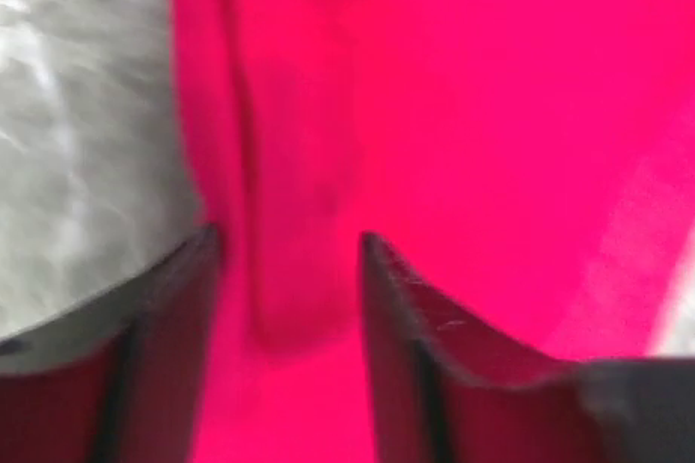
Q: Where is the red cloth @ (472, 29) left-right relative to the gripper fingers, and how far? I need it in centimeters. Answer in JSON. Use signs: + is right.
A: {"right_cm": 5.4}
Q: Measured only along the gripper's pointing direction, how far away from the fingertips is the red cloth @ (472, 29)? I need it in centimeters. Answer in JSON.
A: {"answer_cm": 6.7}
